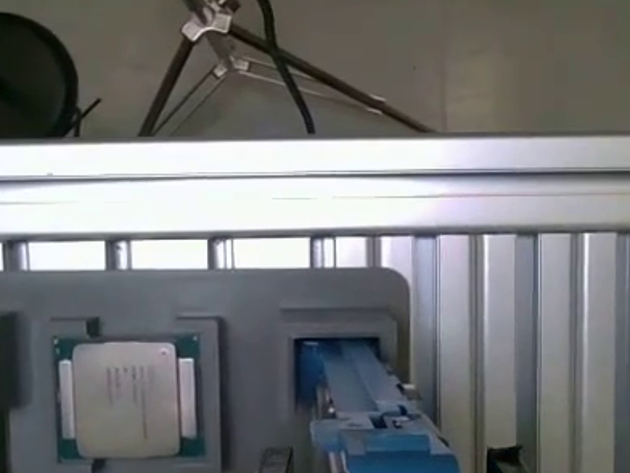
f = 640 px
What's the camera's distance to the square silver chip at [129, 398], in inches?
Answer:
Maybe 9.0 in.
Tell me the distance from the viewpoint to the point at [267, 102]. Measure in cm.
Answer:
Its depth is about 105.6 cm.
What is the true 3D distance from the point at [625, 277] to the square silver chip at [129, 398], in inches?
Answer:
Straight line: 7.9 in.
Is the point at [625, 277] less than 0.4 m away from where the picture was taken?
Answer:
Yes
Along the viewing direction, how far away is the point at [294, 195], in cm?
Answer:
It's about 25.2 cm away.
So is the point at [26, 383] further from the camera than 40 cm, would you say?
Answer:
No
